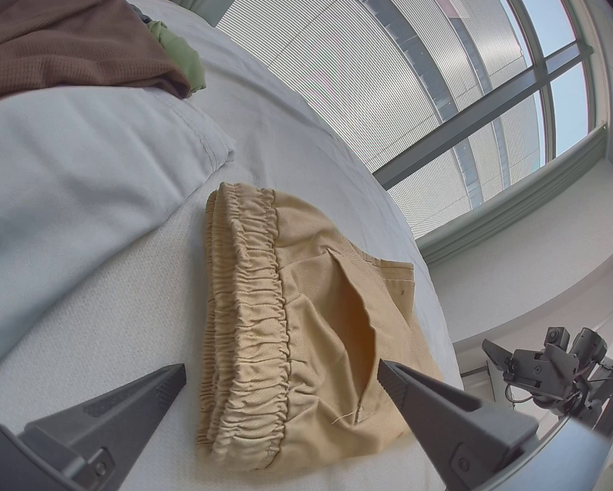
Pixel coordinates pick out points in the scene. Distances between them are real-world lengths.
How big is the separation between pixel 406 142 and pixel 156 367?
1.614m

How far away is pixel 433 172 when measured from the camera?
53.00 inches

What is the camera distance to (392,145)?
129.9 centimetres

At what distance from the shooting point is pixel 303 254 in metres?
0.133

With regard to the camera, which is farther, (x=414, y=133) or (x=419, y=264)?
(x=414, y=133)

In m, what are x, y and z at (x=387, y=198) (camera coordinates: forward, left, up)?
(1.148, -0.459, 0.270)

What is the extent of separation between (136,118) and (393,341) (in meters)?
0.219

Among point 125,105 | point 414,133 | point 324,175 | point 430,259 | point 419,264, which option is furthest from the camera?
point 430,259

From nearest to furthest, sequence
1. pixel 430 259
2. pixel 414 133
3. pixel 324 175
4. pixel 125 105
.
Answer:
pixel 125 105 < pixel 324 175 < pixel 414 133 < pixel 430 259

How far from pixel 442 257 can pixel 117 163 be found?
2.197 m

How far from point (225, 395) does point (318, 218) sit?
5.13 inches

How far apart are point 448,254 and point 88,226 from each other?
222.3 cm

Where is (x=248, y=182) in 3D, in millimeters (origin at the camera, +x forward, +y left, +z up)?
(193, 56, 62)

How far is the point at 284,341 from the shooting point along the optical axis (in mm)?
86

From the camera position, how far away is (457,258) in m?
1.779

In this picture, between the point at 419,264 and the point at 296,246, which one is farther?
the point at 419,264

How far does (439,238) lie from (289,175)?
1818mm

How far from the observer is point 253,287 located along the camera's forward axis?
0.089 meters

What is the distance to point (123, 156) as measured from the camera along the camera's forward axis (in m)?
0.078

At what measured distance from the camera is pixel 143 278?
8.5 centimetres

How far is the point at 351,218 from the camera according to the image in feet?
1.259

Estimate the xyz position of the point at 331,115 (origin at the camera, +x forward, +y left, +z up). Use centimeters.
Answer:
(111.5, -16.0, 75.7)

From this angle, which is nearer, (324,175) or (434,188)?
(324,175)
